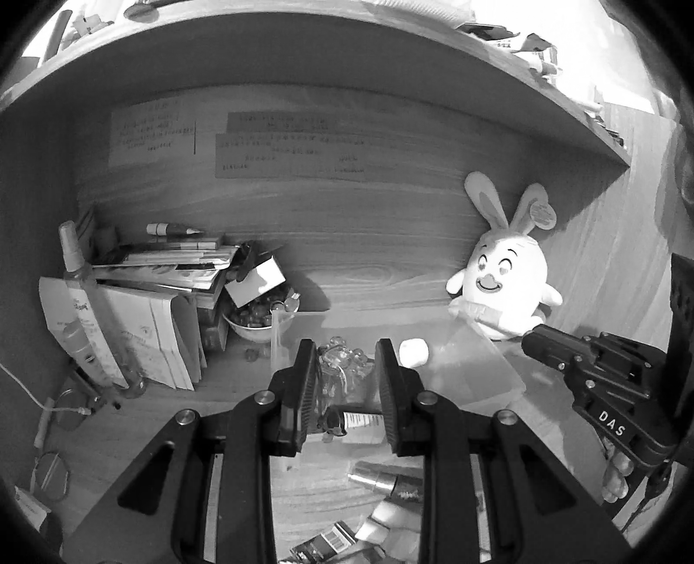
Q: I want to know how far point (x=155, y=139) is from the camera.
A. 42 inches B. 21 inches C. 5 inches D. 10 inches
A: D
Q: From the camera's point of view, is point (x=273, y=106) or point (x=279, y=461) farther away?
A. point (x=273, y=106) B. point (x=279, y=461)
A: A
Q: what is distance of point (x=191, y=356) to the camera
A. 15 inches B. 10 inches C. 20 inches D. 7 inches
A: B
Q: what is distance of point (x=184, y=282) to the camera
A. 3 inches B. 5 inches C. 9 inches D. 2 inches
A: C
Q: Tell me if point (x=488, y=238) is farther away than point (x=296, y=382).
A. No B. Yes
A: B
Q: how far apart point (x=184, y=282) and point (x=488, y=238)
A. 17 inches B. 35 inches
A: A
